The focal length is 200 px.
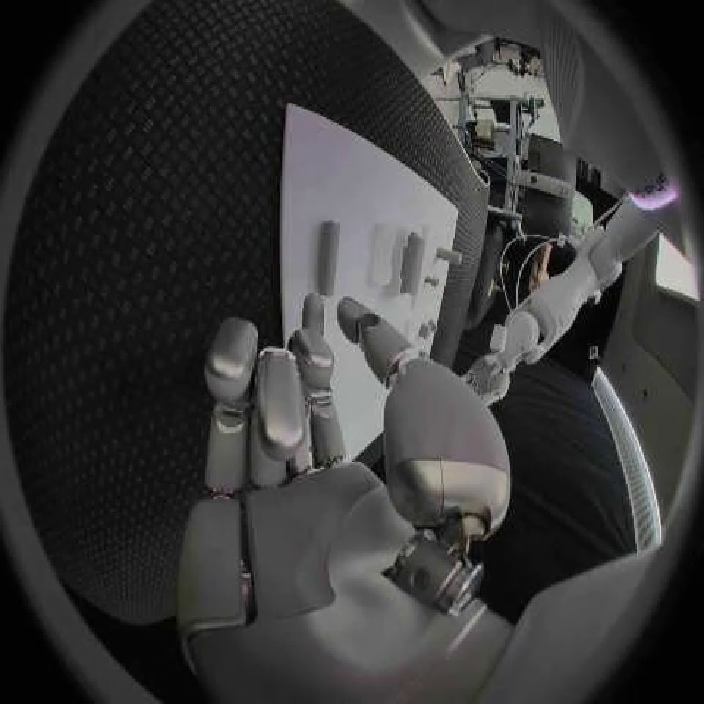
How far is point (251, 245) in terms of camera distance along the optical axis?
124 millimetres

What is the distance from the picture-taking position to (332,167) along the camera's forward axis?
0.139 meters

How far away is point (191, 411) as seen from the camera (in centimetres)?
12.6

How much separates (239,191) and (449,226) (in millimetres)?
376

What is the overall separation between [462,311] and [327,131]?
667mm

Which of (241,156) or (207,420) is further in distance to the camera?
(207,420)

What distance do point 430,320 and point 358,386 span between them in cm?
20.9

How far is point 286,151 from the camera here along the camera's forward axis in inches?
4.31

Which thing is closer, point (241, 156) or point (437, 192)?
point (241, 156)

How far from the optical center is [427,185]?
239mm

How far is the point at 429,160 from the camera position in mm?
228

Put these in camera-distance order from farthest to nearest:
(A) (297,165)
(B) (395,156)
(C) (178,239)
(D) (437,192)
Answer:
(D) (437,192)
(B) (395,156)
(A) (297,165)
(C) (178,239)

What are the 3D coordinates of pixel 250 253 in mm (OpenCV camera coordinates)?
(-70, -57, 126)

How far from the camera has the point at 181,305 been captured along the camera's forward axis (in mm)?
101

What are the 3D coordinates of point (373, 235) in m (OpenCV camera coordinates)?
(0.029, -0.100, 0.199)

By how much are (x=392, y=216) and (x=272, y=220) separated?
0.145m

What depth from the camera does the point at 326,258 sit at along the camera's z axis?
0.155 meters

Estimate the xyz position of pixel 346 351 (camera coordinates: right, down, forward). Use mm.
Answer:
(0, 0, 228)

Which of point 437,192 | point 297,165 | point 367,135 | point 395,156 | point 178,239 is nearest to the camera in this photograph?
point 178,239

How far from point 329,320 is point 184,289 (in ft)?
0.424

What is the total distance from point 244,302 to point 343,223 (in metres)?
0.105

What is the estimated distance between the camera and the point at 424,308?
0.353 m

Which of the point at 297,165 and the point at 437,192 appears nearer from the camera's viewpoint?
the point at 297,165
